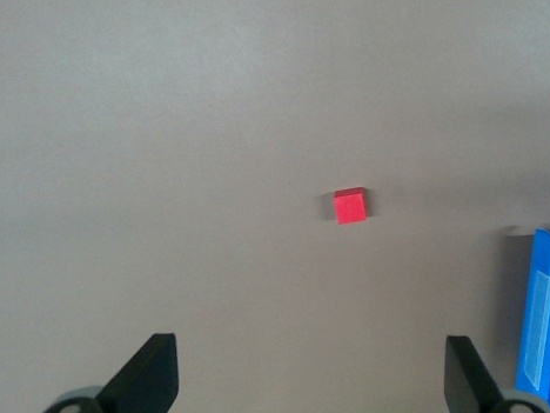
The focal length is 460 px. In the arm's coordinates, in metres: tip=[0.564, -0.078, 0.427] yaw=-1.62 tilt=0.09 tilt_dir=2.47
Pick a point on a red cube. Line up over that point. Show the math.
Red cube: pixel (349, 199)
Spot straight below the gripper: (351, 185)
Gap right in the picture ≈ -0.001 m
Gap up in the picture ≈ -0.014 m
Picture right, in the arm's axes = (cos(yaw), sin(yaw)) = (cos(-1.62), sin(-1.62)) = (-0.049, -0.999)
Picture up, in the arm's axes = (-sin(yaw), cos(yaw)) = (0.999, -0.049)
Move = gap right · picture right + gap up · picture up = -0.001 · (-0.049, -0.999) + (-0.014) · (0.999, -0.049) = (-0.014, 0.002) m
Goal = tip + move = (0.564, -0.078) + (-0.014, 0.002) = (0.550, -0.076) m
Distance to move = √((-0.014)² + 0.002²) = 0.014 m
Already lined up (within 0.02 m)? 0.014 < 0.02, so yes
